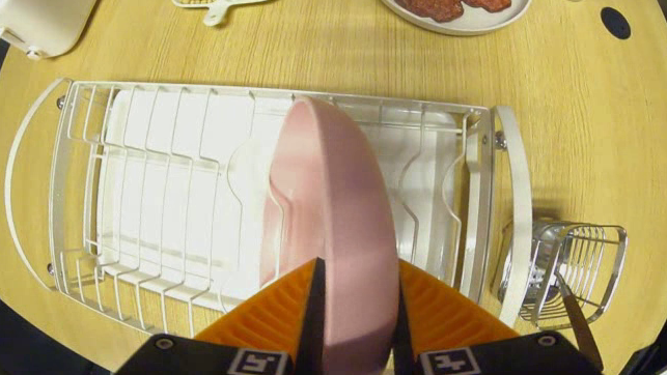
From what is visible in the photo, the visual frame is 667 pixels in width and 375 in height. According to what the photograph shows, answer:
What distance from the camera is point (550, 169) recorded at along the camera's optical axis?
277 millimetres

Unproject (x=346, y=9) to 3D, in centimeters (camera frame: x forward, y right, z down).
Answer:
(29.6, 1.2, -20.3)

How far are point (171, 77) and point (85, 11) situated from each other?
0.209 meters

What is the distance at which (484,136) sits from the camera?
22.0 cm

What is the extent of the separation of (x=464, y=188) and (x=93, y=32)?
0.490m

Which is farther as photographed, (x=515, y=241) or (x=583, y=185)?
(x=583, y=185)

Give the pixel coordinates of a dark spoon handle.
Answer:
[576, 321]

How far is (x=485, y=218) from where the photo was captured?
0.216 meters

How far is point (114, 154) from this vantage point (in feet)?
1.005

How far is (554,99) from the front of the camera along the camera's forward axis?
0.277 metres

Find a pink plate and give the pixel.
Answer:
(330, 197)

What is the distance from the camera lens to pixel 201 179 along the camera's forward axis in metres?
0.299

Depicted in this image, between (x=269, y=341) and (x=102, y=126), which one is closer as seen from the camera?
(x=269, y=341)

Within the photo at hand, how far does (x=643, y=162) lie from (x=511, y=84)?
0.203 metres

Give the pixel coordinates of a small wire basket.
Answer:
[594,254]

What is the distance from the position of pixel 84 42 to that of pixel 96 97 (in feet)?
0.408

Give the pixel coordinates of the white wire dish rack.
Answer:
[148,186]

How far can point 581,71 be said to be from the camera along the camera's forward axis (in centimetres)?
27.5

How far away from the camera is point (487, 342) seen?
0.269 ft

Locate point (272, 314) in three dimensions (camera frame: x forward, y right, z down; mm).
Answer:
(104, -20, 49)

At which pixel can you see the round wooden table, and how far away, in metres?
(615,135), 0.270 metres

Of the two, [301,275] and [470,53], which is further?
[470,53]
